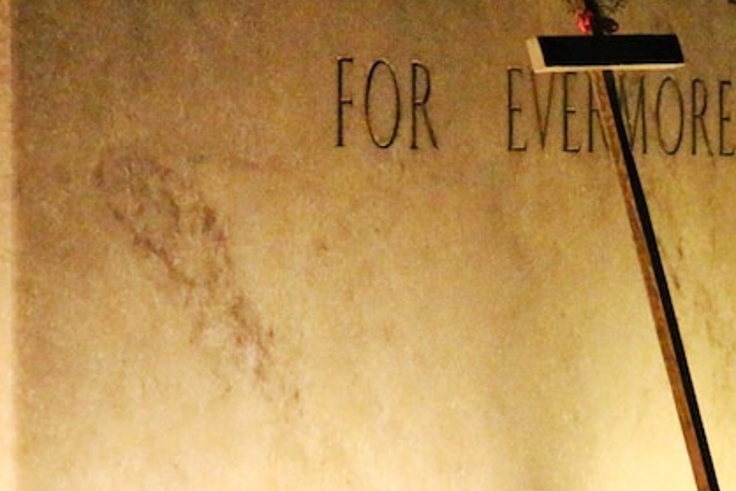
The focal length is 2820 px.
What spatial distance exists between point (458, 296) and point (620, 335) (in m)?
0.89

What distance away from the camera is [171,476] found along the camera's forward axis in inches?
301

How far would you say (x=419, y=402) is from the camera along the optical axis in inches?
333

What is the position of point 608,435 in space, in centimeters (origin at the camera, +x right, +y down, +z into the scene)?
(78, 62, 923)

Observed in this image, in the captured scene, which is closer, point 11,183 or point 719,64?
point 11,183

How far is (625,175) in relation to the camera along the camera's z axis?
8.63 meters

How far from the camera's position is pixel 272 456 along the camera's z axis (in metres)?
7.96

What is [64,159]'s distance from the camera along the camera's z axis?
734 cm

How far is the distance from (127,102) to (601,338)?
2285 mm

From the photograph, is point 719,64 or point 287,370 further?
point 719,64

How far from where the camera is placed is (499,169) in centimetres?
881

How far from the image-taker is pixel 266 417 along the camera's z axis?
26.1 feet

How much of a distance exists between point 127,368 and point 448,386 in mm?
1367

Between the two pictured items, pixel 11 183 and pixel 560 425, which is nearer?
pixel 11 183

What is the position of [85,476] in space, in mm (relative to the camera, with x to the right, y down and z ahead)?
(-738, 603, 7384)

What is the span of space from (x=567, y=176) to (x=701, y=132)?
78 centimetres

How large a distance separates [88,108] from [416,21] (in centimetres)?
144

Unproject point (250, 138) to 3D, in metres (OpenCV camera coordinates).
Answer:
(-0.33, -0.30, 7.93)

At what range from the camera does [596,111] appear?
9.29 metres

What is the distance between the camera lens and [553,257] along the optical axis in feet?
29.5

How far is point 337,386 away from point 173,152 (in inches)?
36.9
